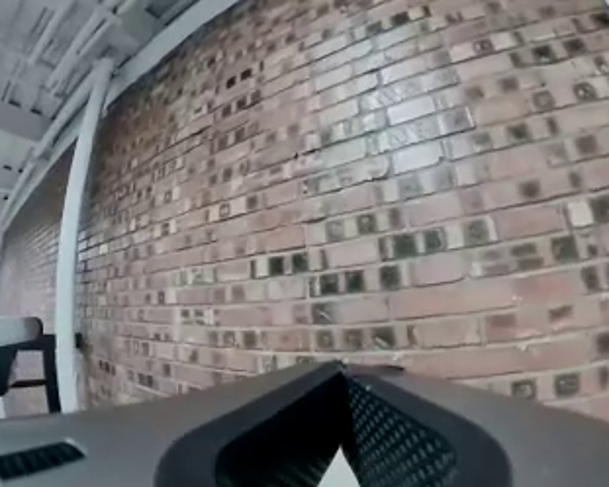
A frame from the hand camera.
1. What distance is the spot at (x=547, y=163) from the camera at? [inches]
17 inches
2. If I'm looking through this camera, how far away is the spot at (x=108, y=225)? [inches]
53 inches
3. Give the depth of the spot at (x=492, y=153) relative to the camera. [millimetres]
498 millimetres
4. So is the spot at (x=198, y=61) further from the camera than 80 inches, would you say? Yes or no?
no
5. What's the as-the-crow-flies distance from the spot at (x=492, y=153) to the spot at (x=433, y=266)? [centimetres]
26 centimetres
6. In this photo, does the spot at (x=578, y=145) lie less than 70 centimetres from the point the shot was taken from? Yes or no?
yes
